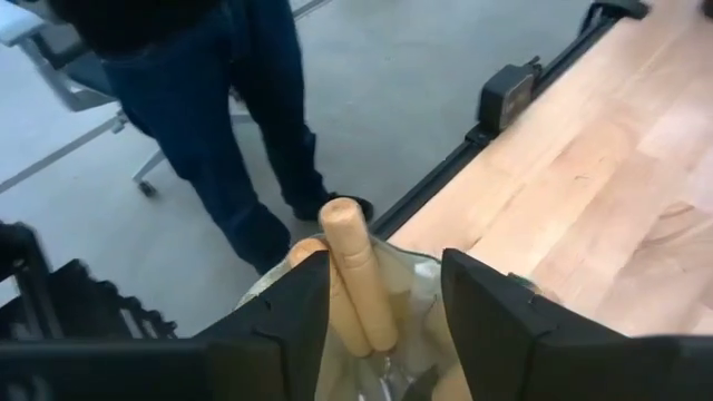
the wooden handle at <359, 280> L-R distance from jaws	left: 0.8 centimetres
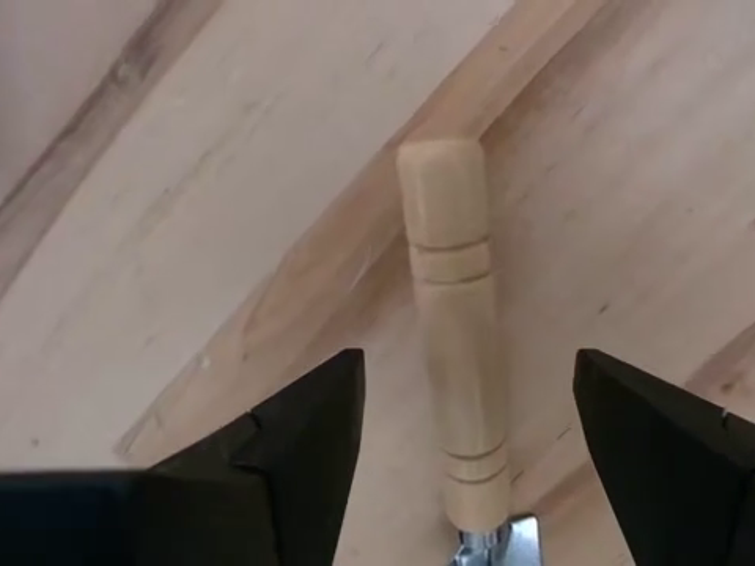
the silver trowel at <449, 362> L-R distance from jaws	left: 0.5 centimetres
